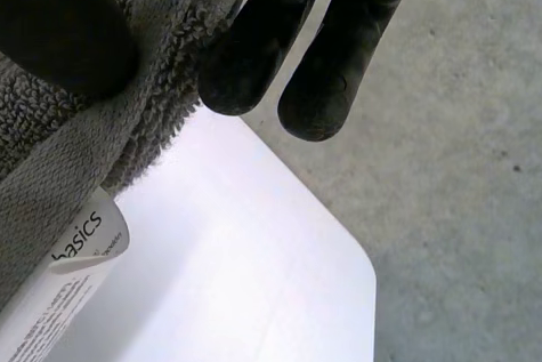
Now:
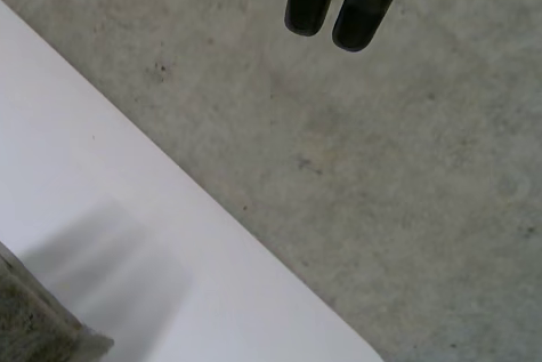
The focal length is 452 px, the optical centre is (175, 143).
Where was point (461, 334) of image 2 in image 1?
[433, 235]
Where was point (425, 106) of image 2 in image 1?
[425, 41]
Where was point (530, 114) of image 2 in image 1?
[517, 52]
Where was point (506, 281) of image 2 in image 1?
[476, 194]
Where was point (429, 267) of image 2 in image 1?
[413, 180]
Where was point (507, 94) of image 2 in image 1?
[500, 33]
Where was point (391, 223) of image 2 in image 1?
[385, 141]
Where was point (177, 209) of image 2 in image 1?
[202, 119]
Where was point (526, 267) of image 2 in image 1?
[495, 184]
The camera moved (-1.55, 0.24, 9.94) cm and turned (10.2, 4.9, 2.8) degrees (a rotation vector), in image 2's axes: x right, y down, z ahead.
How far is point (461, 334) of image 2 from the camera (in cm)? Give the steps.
Same point in image 1: (433, 235)
Lens distortion: small
Without the rotation = (433, 235) rotated by (-10.2, -4.9, -2.8) degrees = (401, 304)
Disparity in x = 401 - 461 = -60 px
Pixels from centre = 401 - 175 = 226 px
Depth = (focal length * move right - pixels from centre * move ahead) / disparity = (452 * (-1.55) - 226 * 9.94) / (-60) = (-700.6 - 2246.44) / (-60) = -2947.04 / (-60) = 49.1 cm
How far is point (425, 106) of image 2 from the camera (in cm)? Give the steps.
Same point in image 1: (425, 41)
Lens distortion: small
Without the rotation = (425, 41) rotated by (-10.2, -4.9, -2.8) degrees = (368, 115)
Disparity in x = 368 - 425 = -57 px
Pixels from centre = 368 - 175 = 193 px
Depth = (focal length * move right - pixels from centre * move ahead) / disparity = (452 * (-1.55) - 193 * 9.94) / (-57) = (-700.6 - 1918.42) / (-57) = -2619.02 / (-57) = 45.9 cm
